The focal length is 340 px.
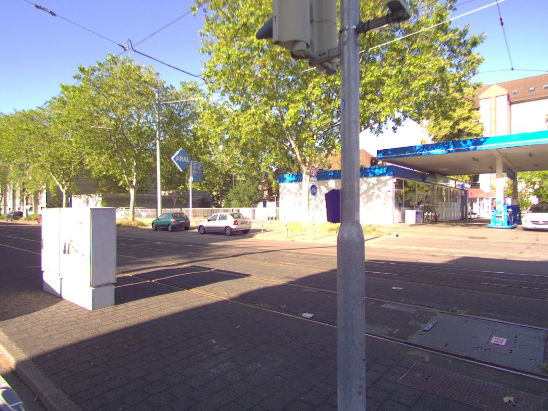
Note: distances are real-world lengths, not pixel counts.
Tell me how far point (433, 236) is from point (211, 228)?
12957 millimetres

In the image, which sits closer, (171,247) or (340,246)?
(171,247)

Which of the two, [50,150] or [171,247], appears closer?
[171,247]

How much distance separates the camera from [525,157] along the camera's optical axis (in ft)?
77.7

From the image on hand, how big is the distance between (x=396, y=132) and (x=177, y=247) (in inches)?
593

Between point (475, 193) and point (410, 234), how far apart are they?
37526mm

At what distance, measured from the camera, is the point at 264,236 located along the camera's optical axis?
20.0 m

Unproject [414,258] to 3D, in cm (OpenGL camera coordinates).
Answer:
(389, -144, -965)

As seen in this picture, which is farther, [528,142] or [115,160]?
[115,160]

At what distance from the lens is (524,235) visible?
16.9 m

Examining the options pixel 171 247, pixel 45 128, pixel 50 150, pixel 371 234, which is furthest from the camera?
pixel 45 128

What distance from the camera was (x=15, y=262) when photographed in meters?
8.94

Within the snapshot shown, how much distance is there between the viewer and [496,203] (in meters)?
48.6

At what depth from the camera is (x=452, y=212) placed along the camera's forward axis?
36264 millimetres

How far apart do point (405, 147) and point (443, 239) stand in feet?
26.4

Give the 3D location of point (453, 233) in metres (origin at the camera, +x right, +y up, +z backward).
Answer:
(9.32, -1.41, -18.18)

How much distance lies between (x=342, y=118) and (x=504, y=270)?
766 cm

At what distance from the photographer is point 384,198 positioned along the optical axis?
23440 millimetres

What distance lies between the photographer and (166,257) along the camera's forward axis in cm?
983

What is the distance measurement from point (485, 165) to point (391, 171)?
10.2m

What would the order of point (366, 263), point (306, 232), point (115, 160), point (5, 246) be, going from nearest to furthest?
1. point (366, 263)
2. point (5, 246)
3. point (306, 232)
4. point (115, 160)

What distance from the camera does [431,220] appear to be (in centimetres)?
2641

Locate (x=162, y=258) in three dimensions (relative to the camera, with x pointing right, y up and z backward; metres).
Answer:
(-3.21, -1.48, -9.68)
